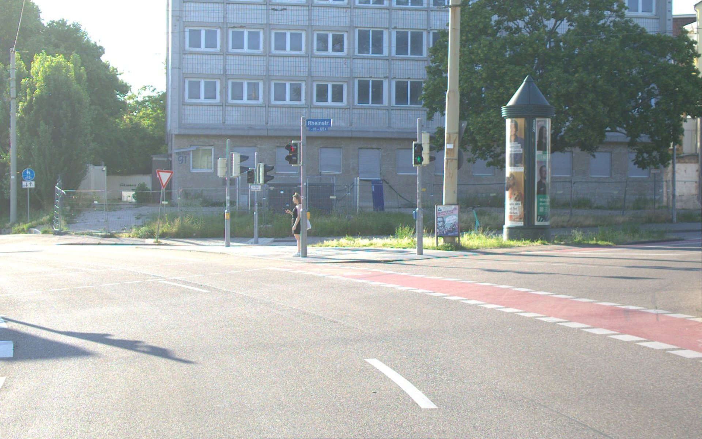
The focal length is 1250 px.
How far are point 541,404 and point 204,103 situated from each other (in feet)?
193

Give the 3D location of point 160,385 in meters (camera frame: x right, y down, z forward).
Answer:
(-1.56, 1.40, 10.41)

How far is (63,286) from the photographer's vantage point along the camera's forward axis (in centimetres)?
2142

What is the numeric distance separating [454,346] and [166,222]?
3997 centimetres

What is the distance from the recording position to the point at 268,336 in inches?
553

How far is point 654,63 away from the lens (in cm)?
5405

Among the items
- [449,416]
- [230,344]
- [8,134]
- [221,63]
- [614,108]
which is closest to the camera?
[449,416]

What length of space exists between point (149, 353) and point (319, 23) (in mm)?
56316

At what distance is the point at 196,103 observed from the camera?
66.8 metres

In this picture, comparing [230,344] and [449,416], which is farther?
[230,344]

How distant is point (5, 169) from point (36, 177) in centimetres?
1383

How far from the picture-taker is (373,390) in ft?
32.8

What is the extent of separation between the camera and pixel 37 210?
206 ft

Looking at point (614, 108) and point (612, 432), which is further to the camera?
point (614, 108)

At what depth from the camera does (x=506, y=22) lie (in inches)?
2305

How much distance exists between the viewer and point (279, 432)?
27.2 feet

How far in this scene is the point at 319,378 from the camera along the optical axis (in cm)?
1067

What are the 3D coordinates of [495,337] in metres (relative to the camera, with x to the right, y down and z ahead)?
(1.58, 1.31, 13.47)

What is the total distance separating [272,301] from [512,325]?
4.64m

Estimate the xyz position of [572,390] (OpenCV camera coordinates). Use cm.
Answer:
(179, 140, 1003)

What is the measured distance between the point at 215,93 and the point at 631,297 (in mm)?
50859

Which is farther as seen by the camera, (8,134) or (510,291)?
(8,134)

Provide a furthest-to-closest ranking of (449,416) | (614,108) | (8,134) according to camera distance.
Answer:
(8,134) > (614,108) > (449,416)
